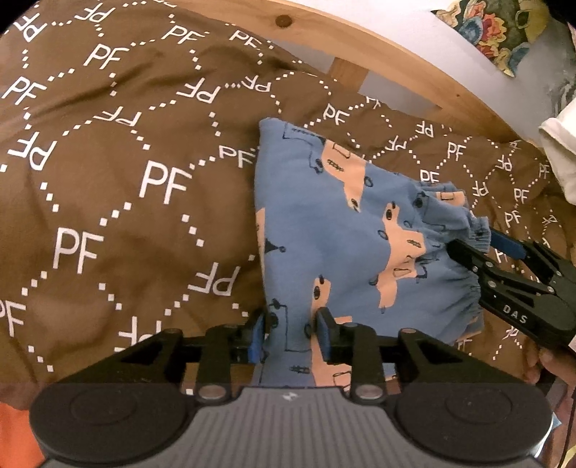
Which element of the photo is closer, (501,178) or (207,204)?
(207,204)

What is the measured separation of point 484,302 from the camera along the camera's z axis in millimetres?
177

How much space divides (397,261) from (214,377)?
0.16 m

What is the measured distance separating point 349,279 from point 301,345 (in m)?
0.06

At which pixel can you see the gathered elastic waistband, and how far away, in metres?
(476, 303), 0.192 metres

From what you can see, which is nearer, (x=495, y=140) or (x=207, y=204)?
(x=207, y=204)

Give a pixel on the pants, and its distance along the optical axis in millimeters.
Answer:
(346, 229), 178 millimeters

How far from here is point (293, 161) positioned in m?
0.18

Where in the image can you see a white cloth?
[558, 154]

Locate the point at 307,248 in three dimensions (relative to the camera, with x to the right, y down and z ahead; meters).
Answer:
(0.010, 0.000, 0.166)

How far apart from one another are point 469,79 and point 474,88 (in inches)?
0.97

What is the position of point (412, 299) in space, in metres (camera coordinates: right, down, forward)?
(0.094, 0.039, 0.189)

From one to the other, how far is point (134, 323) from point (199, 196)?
0.10 metres

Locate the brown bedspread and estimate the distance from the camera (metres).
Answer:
(107, 180), 0.133 metres

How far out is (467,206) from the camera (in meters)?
0.23

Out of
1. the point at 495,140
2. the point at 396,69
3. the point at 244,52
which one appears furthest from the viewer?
the point at 495,140

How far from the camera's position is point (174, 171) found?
0.525 feet

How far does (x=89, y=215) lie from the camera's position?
0.12 m

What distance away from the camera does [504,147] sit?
1.008ft

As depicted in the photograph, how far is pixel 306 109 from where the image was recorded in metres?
0.26

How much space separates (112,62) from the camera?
137 mm
